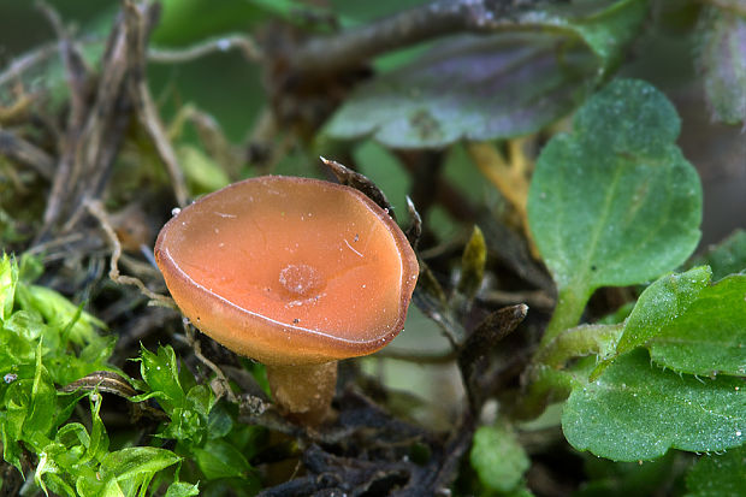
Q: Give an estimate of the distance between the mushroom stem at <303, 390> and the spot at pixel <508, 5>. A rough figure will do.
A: Best guess: 1 inch.
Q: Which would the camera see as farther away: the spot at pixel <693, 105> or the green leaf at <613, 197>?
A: I'd go with the spot at pixel <693, 105>.
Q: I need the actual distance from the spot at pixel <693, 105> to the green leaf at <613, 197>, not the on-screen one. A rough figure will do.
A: approx 1 inch
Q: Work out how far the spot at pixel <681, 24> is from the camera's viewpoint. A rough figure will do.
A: Depth: 3 inches.
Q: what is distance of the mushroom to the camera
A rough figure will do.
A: It's about 2 inches away.
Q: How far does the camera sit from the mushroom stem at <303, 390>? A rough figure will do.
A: 2 inches.
